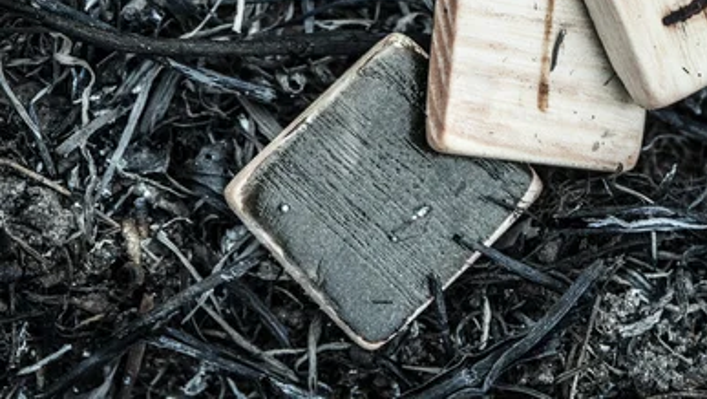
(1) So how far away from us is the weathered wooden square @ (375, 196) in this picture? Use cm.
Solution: 18.5 cm
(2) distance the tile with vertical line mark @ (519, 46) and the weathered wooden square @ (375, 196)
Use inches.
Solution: 0.8 in
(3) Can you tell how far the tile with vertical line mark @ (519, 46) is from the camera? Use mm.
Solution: 185 mm
